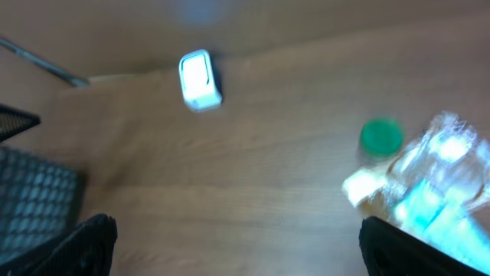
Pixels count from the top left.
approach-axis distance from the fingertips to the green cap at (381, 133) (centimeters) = 31.1
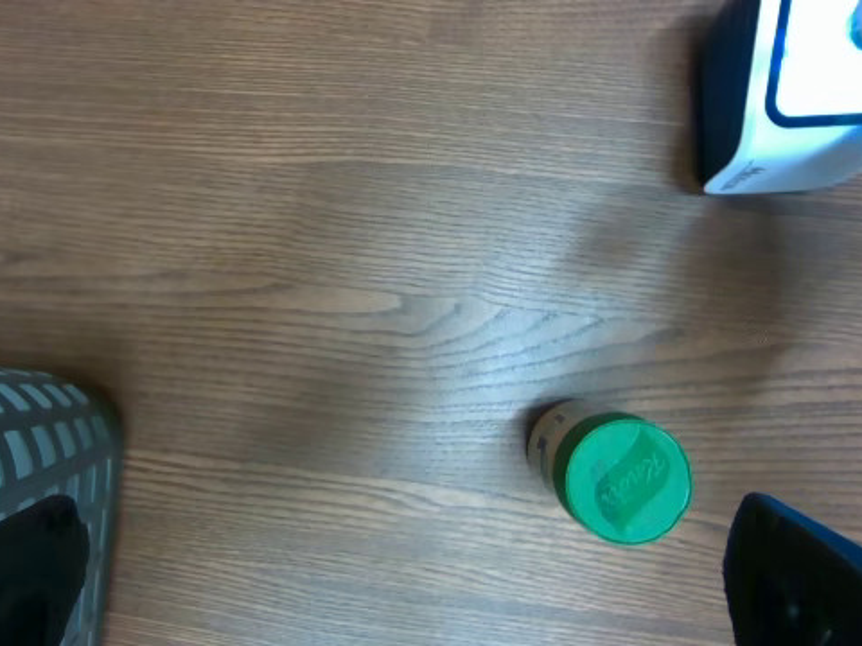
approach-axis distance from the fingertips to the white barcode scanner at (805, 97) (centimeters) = 26.6
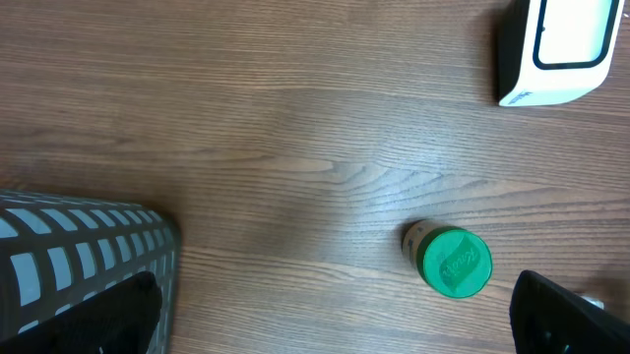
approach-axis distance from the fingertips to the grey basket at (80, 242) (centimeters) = 9.1
